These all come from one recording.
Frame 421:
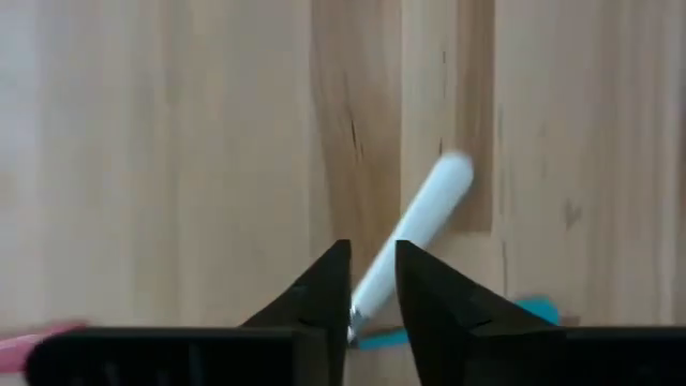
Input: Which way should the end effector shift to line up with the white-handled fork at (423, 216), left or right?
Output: Right
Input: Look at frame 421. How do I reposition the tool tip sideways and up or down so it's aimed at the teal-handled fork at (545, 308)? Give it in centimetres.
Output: Right: 8.4 centimetres and down: 4.9 centimetres
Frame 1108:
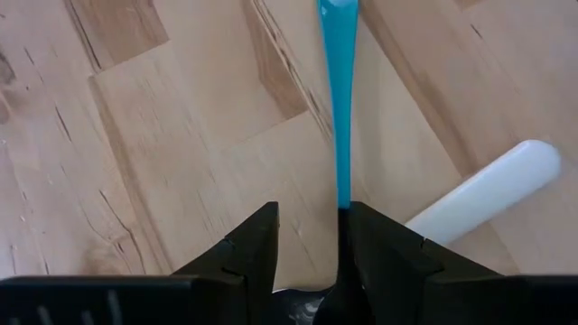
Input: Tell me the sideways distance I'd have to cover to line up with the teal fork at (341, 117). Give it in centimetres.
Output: Right: 1.0 centimetres
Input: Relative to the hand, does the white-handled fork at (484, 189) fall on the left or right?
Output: Right
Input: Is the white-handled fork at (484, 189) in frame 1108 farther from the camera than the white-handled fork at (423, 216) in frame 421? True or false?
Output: False
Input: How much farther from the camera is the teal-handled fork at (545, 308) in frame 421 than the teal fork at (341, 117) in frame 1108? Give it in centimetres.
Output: 4.6 centimetres
